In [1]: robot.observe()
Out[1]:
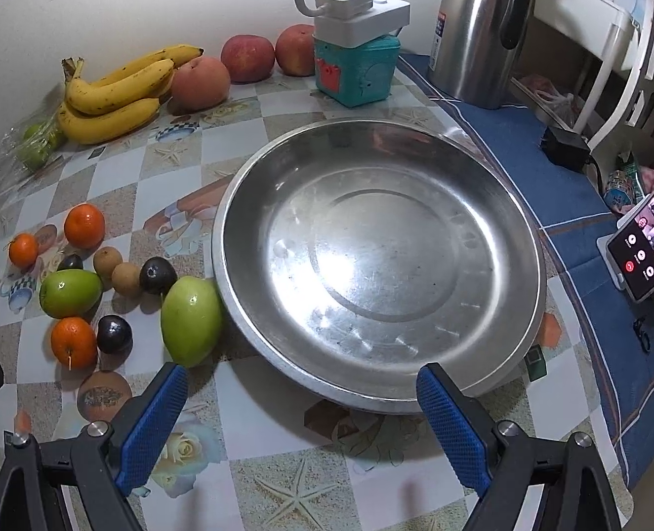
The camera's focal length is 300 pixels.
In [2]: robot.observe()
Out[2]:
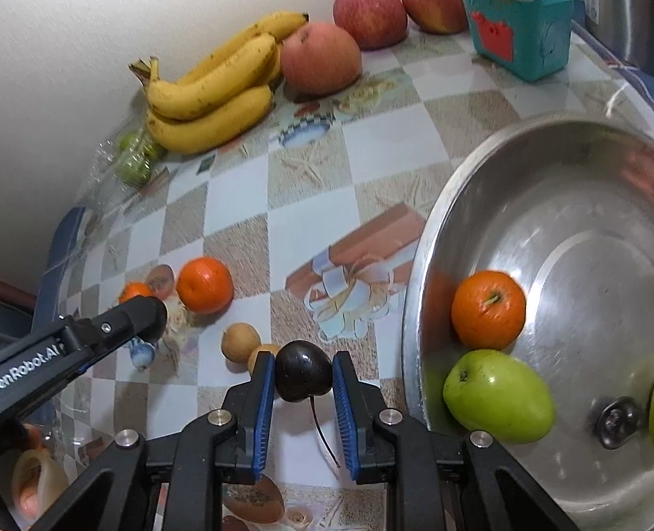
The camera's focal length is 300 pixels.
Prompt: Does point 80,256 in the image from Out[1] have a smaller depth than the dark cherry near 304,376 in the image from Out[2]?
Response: No

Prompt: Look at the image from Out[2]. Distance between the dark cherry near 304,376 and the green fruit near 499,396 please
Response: 8 centimeters

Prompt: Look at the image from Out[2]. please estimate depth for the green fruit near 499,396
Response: 10 centimeters

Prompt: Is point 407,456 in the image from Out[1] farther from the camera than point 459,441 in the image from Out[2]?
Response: Yes

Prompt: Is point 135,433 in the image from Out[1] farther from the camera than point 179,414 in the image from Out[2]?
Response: No

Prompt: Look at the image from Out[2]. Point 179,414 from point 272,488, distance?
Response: 10 centimeters

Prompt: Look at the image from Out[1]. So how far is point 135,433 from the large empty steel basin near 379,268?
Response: 18 centimeters

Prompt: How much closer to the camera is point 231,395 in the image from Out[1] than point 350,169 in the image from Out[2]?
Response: 4 centimeters

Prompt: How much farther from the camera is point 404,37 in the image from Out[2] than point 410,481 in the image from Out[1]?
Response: 10 centimeters

